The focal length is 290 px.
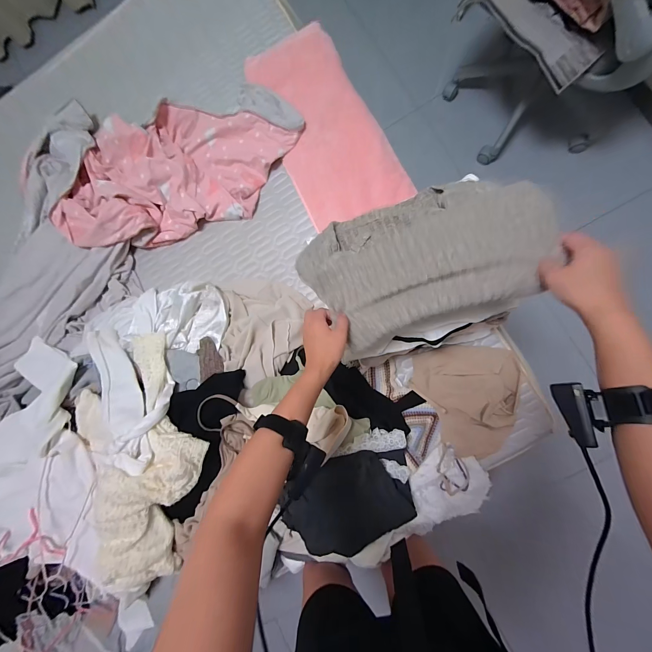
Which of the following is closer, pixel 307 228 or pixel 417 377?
pixel 417 377

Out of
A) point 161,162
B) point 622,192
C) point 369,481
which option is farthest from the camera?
point 622,192

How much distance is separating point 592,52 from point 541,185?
0.540 metres

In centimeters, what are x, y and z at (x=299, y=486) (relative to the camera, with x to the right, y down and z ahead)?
(-3.4, 21.0, 37.9)

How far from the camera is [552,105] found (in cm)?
107.5

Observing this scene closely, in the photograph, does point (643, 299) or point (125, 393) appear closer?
point (125, 393)

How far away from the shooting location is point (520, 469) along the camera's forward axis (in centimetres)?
112.6

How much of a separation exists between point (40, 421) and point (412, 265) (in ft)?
3.187

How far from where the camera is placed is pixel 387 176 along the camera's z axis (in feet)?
2.523

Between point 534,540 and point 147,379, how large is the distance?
4.729 feet

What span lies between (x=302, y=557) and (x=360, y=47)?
6.046 feet

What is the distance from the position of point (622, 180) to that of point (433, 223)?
4.305 feet

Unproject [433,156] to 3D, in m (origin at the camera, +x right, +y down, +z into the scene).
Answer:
(0.517, -0.813, 1.393)

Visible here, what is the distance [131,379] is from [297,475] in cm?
61.8

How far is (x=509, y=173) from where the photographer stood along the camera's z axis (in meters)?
1.254

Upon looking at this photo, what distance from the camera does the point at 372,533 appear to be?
0.623m

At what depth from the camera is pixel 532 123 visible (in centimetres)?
112.9

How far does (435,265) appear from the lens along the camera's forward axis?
412mm

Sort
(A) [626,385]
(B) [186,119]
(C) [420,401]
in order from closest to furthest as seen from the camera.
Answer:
1. (A) [626,385]
2. (C) [420,401]
3. (B) [186,119]

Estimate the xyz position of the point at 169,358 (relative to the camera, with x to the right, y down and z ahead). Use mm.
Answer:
(-417, 87, 771)

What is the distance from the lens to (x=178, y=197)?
0.786 metres

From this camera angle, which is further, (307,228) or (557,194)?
(557,194)

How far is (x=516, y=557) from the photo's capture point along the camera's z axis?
1.135 meters
